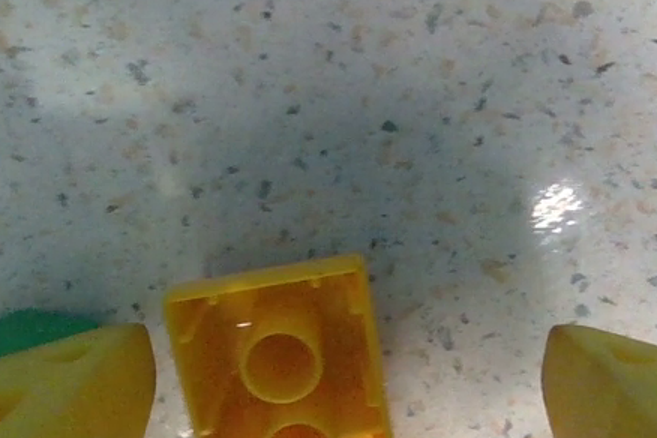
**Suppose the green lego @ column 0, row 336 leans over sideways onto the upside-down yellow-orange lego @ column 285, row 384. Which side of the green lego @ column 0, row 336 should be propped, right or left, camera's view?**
right

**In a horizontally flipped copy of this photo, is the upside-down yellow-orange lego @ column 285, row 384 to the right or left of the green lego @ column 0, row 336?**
left

